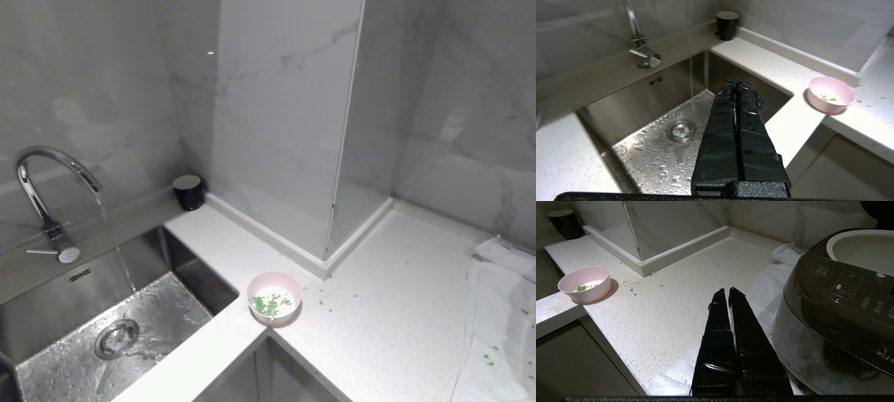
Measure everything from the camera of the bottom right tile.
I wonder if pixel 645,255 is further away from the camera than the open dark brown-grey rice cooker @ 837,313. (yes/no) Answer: Yes
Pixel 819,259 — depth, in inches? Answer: 9
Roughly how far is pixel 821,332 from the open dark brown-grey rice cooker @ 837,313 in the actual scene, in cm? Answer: 3
